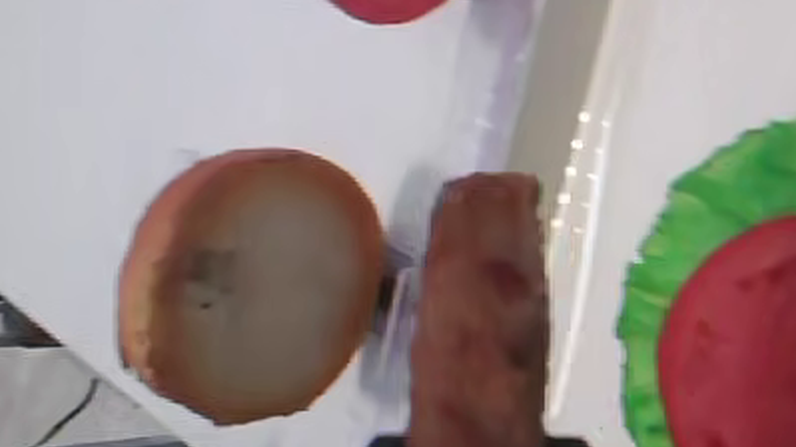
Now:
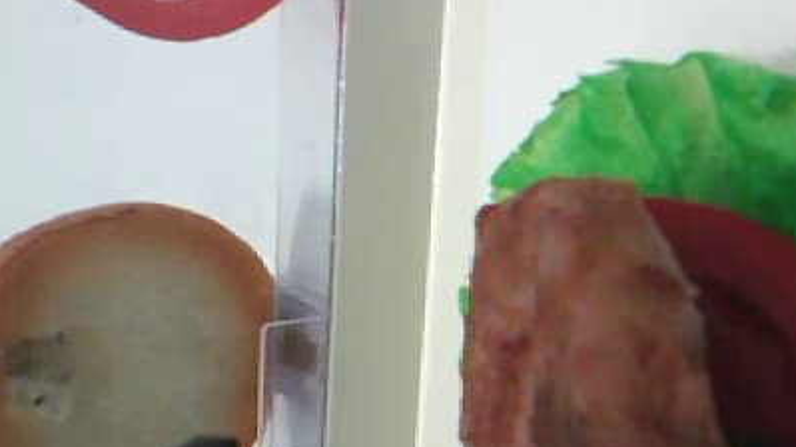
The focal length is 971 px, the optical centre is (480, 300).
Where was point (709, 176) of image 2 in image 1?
out of view
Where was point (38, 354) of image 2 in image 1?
[212, 265]
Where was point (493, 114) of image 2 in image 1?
[639, 127]
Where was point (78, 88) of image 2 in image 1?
[143, 22]
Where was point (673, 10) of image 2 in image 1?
out of view
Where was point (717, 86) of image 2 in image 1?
out of view
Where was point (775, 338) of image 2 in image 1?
out of view
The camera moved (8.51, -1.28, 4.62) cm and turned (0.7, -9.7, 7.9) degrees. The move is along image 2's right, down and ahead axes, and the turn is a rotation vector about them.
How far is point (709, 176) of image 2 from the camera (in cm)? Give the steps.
In image 1: out of view, so can't triangulate
Estimated depth ≈ 16.0 cm
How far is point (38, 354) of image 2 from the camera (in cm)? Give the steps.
In image 1: (212, 265)
Lens distortion: small
Without the rotation = (212, 265) rotated by (-0.7, 9.7, -7.9) degrees = (381, 303)
Parallax in x = 381 - 38 = 343 px
Pixels from centre = 381 - 480 = -99 px
Depth = (focal length · move right - pixels from centre · move ahead) / parallax = (971 · 8.51 - (-99) · 4.62) / 343 = (8263.21 - (-457.38)) / 343 = 8720.59 / 343 = 25.4 cm
